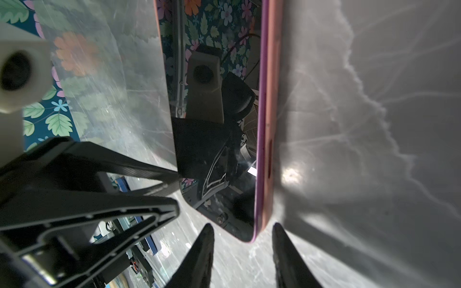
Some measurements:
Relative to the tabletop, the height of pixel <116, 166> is 44 mm.
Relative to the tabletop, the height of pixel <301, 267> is 28 mm.
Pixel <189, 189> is 18 mm above the tabletop.
